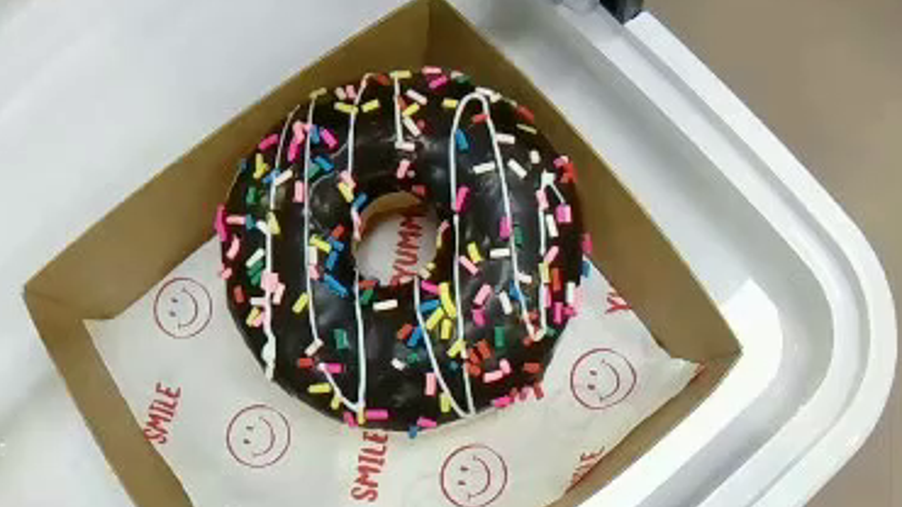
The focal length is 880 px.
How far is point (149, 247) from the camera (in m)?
0.244
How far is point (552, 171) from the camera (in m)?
0.207
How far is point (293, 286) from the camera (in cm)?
21.2
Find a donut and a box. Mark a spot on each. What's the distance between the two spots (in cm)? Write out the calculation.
Donut: pixel (432, 347), depth ≈ 20.5 cm
Box: pixel (162, 223), depth ≈ 23.9 cm
Gap in the image plane ≈ 7.9 cm
Depth gap = 23.9 - 20.5 = 3.4 cm
Total distance = √(gap in the image plane² + depth gap²) = √(7.9² + 3.4²) = 8.6 cm
